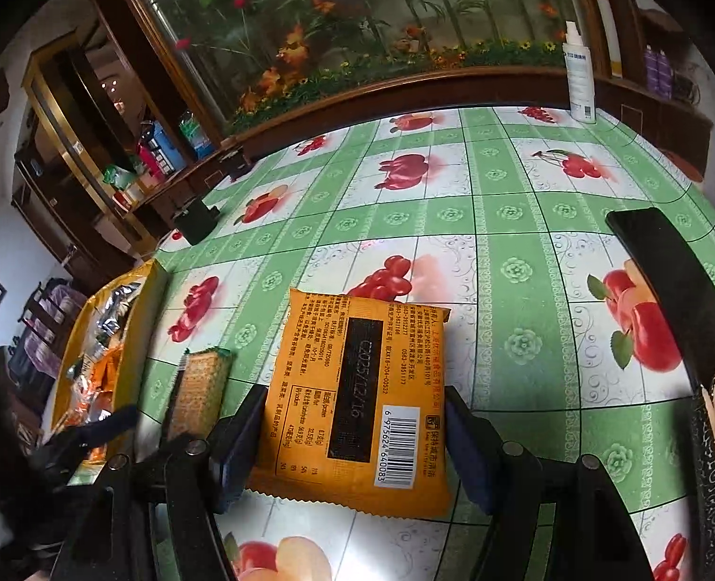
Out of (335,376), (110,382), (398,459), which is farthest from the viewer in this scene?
(110,382)

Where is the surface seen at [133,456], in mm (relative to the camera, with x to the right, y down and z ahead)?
(-209, 150, 176)

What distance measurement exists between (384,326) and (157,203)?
72.40 inches

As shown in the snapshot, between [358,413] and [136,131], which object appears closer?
[358,413]

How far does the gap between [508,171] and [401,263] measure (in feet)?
0.547

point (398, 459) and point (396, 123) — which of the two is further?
point (396, 123)

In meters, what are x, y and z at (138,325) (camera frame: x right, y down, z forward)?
(-0.254, 0.035, 0.267)

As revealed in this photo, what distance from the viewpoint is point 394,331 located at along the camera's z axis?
0.395 ft

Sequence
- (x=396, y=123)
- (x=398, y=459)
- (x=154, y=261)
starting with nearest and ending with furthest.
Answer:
(x=398, y=459)
(x=154, y=261)
(x=396, y=123)

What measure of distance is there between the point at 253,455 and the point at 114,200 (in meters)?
2.288

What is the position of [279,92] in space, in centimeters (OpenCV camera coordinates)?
(-33.7, -89.2, 105.0)

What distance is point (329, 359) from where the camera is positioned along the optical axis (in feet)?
0.367

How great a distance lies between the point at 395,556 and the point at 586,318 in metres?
0.168

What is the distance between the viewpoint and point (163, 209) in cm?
142.6

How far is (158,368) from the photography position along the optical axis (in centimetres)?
24.3

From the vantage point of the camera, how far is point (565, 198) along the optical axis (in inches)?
8.08

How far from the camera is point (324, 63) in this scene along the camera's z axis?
3.108 feet

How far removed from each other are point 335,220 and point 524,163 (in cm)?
21.7

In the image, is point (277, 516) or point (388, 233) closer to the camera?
point (277, 516)

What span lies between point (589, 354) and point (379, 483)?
133 mm

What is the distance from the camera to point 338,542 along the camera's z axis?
0.340 ft

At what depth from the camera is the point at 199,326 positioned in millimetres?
259

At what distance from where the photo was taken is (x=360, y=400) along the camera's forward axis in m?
0.101
